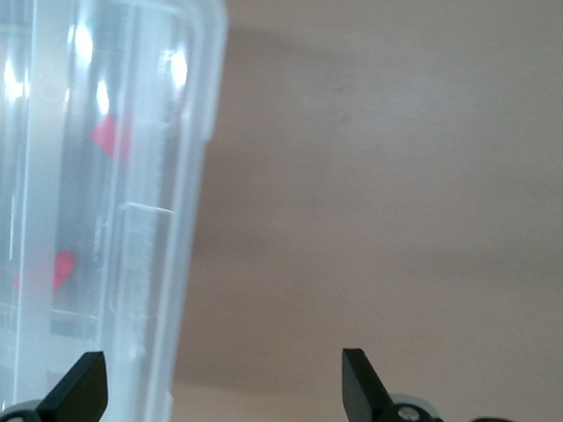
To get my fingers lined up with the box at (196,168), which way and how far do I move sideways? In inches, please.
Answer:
1.9 in to the left
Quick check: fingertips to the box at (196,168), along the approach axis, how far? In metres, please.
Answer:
roughly 0.293 m
